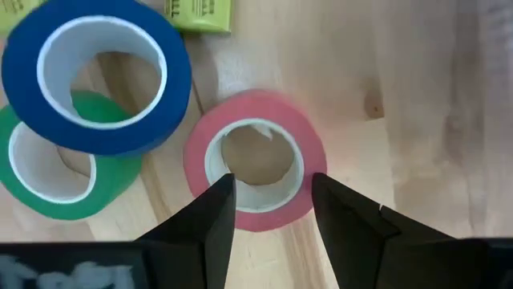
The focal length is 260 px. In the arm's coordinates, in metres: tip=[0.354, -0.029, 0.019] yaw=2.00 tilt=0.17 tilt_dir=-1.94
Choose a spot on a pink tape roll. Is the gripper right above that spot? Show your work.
Pink tape roll: at (255, 164)
Where the gripper would land: (282, 167)
Offset right in the picture ≈ -0.013 m
Offset up in the picture ≈ 0.002 m
Picture right, in the arm's axes = (cos(yaw), sin(yaw)) = (cos(2.00), sin(2.00)) = (-0.416, 0.909)
Picture up, in the arm's axes = (-sin(yaw), cos(yaw)) = (-0.909, -0.416)
Move = offset right * picture right + offset up * picture up = -0.013 * (-0.416, 0.909) + 0.002 * (-0.909, -0.416) = (0.004, -0.013) m
Target = tip + move = (0.354, -0.029) + (0.004, -0.013) = (0.358, -0.042) m
Length of the move = sqrt(0.004^2 + (-0.013)^2) = 0.014 m
Lined up (within 0.02 m)? 0.014 < 0.02, so yes
